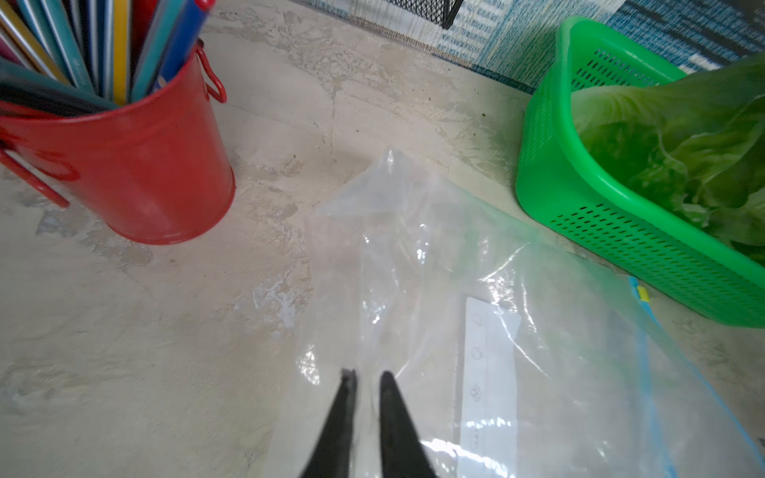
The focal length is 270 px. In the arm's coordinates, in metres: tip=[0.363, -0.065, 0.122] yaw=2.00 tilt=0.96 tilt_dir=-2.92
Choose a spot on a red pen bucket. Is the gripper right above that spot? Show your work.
Red pen bucket: pixel (145, 165)
Spot straight below the gripper: (328, 379)
Gap right in the picture: about -0.104 m
Gap up in the picture: about 0.086 m
Picture right, in the arm's axes = (cos(yaw), sin(yaw)) = (cos(2.00), sin(2.00)) = (-0.416, 0.909)
Picture up, in the arm's axes = (-sin(yaw), cos(yaw)) = (-0.909, -0.416)
Move = gap right * picture right + gap up * picture up = -0.104 * (-0.416, 0.909) + 0.086 * (-0.909, -0.416) = (-0.035, -0.130) m
Target = tip + move = (0.363, -0.065) + (-0.035, -0.130) = (0.328, -0.195) m
Length of the move = sqrt((-0.035)^2 + (-0.130)^2) = 0.135 m
Lined up (within 0.02 m)? 0.135 >= 0.02, so no
